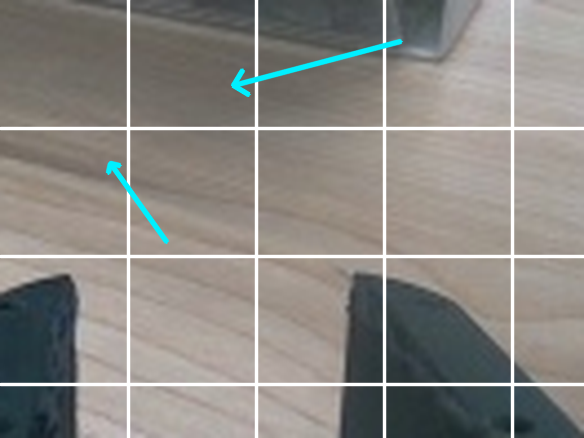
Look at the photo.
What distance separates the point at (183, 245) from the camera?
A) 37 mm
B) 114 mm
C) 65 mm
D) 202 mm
D) 202 mm

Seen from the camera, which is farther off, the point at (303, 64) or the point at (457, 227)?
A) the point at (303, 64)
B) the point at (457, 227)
A) the point at (303, 64)

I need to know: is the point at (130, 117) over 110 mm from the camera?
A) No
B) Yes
B) Yes

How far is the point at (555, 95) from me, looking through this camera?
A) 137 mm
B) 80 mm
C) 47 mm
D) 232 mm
D) 232 mm

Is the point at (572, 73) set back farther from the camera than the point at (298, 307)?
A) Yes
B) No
A) Yes

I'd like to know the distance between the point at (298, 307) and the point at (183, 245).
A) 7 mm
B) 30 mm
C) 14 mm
B) 30 mm

